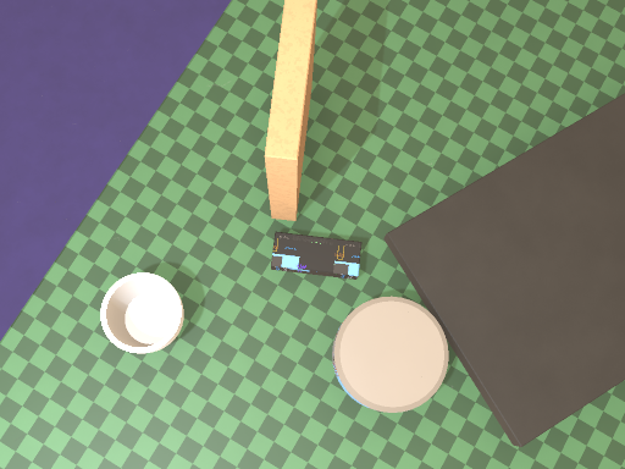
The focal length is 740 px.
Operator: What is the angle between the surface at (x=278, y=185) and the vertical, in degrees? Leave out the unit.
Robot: 0
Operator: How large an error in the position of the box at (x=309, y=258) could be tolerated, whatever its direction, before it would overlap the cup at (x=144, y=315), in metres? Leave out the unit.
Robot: 0.073
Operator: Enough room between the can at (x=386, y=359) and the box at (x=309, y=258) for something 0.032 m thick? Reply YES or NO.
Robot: NO
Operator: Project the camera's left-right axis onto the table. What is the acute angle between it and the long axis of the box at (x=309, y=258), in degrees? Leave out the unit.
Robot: 7
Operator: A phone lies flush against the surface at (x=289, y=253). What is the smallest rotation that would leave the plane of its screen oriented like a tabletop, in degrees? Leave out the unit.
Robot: 0
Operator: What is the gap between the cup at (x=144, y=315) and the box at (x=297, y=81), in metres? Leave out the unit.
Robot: 0.093
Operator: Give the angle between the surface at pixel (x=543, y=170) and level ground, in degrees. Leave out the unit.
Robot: 0
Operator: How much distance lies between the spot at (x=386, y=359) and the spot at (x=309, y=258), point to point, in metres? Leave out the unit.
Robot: 0.097
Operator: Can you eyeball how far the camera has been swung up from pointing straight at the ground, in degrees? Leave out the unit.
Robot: 12
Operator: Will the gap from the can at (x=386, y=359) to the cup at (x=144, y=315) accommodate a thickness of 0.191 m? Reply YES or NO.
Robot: NO
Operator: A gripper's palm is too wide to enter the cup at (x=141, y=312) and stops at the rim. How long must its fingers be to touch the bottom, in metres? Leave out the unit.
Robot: 0.040
